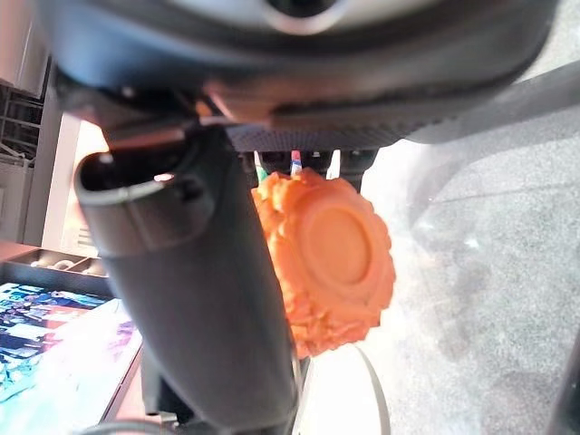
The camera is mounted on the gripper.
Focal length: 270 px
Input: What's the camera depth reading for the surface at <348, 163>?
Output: 128 mm
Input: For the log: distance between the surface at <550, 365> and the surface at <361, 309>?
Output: 476 mm
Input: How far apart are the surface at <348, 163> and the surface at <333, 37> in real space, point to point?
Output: 91 mm
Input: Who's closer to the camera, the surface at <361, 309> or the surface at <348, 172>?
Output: the surface at <361, 309>
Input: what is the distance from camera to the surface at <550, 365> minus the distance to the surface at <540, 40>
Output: 340 mm
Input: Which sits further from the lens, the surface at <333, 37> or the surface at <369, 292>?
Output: the surface at <369, 292>
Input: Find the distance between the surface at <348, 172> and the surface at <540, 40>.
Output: 88 mm
